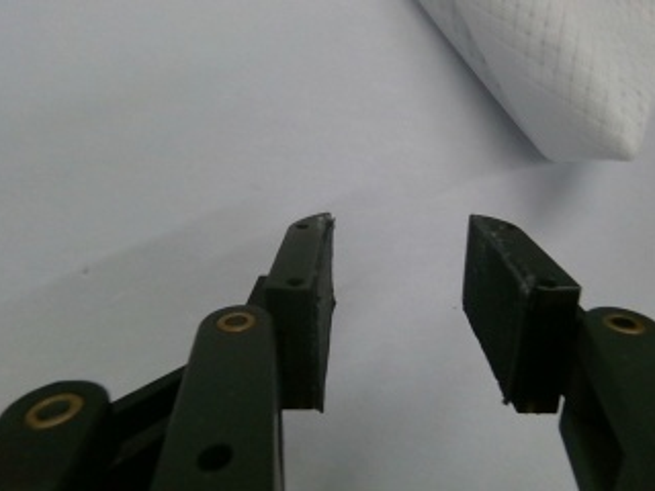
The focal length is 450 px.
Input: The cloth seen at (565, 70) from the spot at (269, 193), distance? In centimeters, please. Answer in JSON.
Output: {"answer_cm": 12.4}
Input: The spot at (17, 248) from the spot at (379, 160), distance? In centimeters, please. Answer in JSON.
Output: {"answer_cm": 11.9}
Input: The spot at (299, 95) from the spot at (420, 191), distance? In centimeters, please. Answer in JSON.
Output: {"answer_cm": 6.0}
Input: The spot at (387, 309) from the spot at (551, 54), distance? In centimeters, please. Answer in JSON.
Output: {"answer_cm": 11.9}
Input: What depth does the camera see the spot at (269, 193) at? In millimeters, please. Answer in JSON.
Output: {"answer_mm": 154}
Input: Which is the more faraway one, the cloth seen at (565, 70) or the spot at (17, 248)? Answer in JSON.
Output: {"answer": "cloth seen at (565, 70)"}
